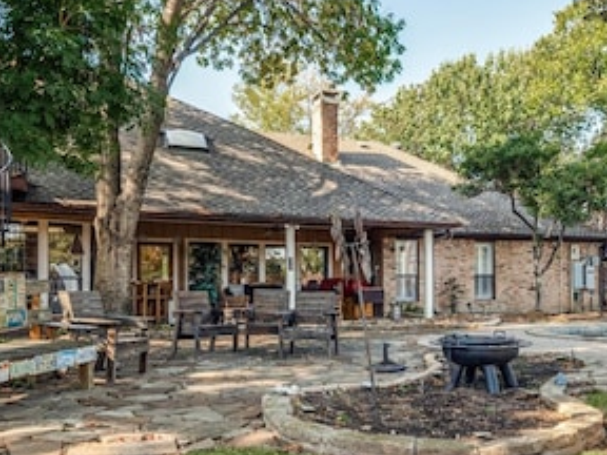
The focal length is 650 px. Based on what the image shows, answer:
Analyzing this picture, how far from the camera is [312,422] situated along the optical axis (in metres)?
5.17

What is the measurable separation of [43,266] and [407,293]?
9452 mm

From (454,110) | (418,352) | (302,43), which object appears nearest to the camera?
(418,352)

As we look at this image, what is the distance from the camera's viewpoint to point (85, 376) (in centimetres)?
718

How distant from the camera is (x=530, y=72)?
31.9 meters

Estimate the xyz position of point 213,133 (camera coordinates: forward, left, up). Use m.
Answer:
(18.78, 2.42, 2.63)

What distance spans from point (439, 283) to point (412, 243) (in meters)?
1.49

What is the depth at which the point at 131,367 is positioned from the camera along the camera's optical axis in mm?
8371

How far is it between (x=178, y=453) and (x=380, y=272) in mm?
13620

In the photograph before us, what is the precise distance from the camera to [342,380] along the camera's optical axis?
23.8 feet

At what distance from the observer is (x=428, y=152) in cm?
3418

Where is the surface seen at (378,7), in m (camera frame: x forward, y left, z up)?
(11.58, -1.39, 3.93)

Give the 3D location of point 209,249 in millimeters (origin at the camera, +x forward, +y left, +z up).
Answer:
(16634, 2256, -568)

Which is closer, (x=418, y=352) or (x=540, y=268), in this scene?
(x=418, y=352)

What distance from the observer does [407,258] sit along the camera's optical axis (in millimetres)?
18601

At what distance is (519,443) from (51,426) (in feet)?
12.0

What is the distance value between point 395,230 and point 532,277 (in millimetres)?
5387

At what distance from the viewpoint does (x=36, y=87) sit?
25.8 ft

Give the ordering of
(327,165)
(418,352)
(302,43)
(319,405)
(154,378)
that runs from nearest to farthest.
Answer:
(319,405), (154,378), (418,352), (302,43), (327,165)

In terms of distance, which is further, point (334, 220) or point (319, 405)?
point (334, 220)

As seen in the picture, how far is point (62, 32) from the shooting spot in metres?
7.74

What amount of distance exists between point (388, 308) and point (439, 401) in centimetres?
1175
